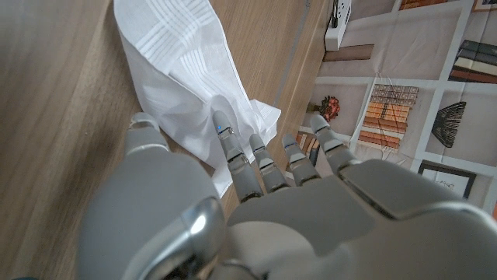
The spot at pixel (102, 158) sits 0.173 m from the camera.
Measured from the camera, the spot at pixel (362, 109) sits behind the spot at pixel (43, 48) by 0.442 m.
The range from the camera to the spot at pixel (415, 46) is 0.524 m.
